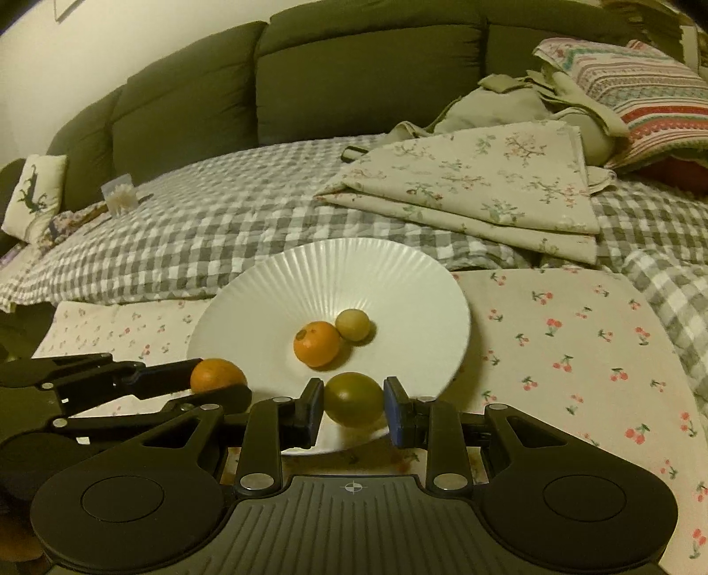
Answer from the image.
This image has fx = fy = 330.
In a depth map where nearer surfaces are rendered brighter, which of the green fruit located at (352, 396) or the orange located at (315, 344) would appear brighter?
Answer:
the green fruit
If they were exactly equal in size, which would fill less of the frame: the green fruit located at (352, 396) or the orange located at (315, 344)?
Answer:
the orange
